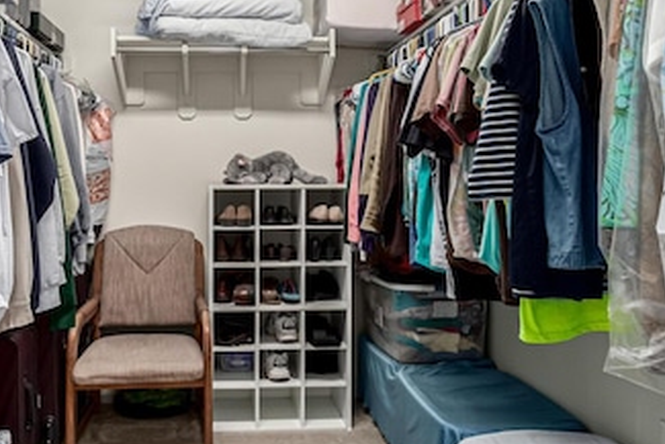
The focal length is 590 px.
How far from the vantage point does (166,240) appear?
2.79 metres

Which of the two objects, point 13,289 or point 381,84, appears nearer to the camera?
point 13,289

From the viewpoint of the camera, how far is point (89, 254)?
252 cm

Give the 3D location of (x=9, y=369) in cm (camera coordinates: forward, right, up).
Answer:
(191, -111, -51)

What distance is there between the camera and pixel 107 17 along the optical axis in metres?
2.80

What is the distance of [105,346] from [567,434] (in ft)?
5.64

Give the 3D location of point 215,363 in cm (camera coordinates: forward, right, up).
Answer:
(280, -57, -67)

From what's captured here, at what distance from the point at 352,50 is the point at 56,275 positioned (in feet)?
6.76

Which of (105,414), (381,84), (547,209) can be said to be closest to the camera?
(547,209)

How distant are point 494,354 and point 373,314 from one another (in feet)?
1.87

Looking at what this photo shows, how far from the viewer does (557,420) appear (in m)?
2.10

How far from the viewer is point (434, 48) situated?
1.90 meters

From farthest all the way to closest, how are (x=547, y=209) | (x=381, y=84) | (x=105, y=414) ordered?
(x=105, y=414), (x=381, y=84), (x=547, y=209)

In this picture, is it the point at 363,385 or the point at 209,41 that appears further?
the point at 363,385

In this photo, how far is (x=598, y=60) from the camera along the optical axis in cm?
123

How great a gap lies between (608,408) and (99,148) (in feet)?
6.91

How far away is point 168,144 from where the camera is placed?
2927 mm

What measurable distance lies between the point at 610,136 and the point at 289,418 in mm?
2163

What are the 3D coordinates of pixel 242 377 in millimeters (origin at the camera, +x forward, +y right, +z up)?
(2758, -434, -716)

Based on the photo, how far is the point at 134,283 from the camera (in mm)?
2718

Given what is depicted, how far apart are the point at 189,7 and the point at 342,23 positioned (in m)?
0.71

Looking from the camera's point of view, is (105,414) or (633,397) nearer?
(633,397)

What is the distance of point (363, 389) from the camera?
3.03m
